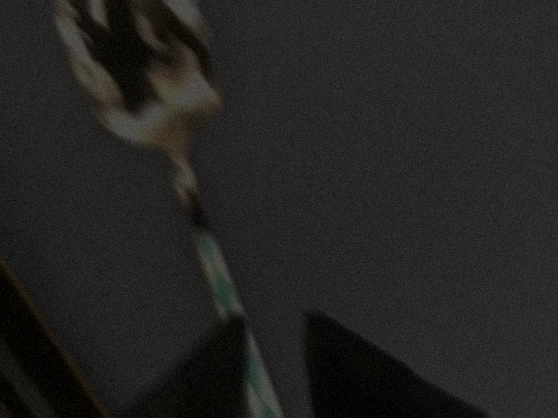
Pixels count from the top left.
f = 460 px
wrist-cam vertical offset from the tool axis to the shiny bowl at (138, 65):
Up: 6 centimeters
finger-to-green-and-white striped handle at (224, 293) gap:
4 centimeters
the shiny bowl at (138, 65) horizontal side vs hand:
Left
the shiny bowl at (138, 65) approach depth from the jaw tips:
3 centimeters
